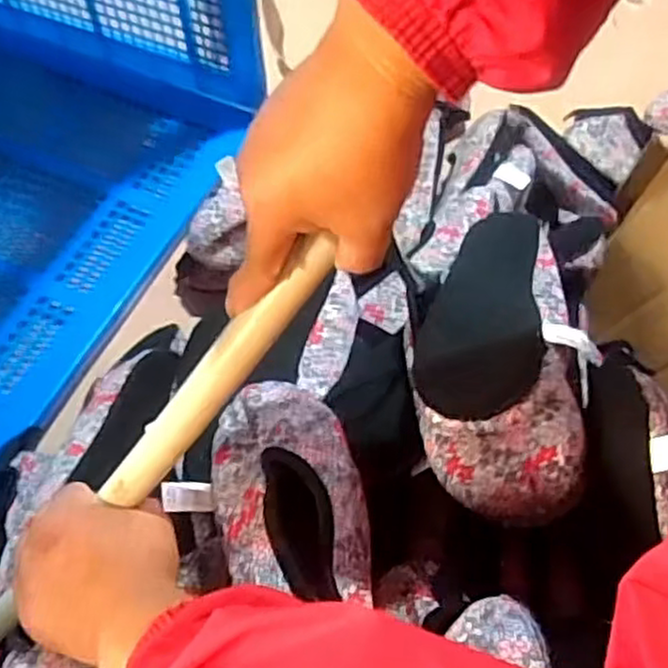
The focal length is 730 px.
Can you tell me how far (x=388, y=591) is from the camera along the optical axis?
1.533 ft

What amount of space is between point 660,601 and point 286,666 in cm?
15.7

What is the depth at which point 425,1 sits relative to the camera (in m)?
0.268

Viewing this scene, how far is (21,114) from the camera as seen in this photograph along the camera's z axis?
101.2 cm

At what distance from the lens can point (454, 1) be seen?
262 mm

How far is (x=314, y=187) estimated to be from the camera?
12.21 inches

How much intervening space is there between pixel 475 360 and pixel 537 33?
24.2 cm

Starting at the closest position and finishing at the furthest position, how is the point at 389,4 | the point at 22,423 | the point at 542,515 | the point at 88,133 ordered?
the point at 389,4
the point at 542,515
the point at 22,423
the point at 88,133

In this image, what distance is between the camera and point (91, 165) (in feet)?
3.111

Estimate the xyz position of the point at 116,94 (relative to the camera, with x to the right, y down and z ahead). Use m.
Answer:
(-0.298, -0.329, 1.026)

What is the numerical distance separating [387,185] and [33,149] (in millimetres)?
794

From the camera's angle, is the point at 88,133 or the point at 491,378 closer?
the point at 491,378

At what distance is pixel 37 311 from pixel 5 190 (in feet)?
0.675

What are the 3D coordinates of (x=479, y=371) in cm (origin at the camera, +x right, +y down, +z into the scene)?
(9.2, 2.4, 46.1)

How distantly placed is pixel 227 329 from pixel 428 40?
0.186 m

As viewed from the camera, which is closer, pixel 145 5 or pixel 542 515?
pixel 542 515

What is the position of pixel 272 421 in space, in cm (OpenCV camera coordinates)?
(-3.9, 5.6, 47.0)

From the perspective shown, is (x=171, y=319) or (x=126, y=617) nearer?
(x=126, y=617)

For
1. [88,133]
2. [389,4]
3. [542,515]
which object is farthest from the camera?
[88,133]

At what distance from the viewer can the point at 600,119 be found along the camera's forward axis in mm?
838

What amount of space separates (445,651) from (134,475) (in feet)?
0.716

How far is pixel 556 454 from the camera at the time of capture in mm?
449

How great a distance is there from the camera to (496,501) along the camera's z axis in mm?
443
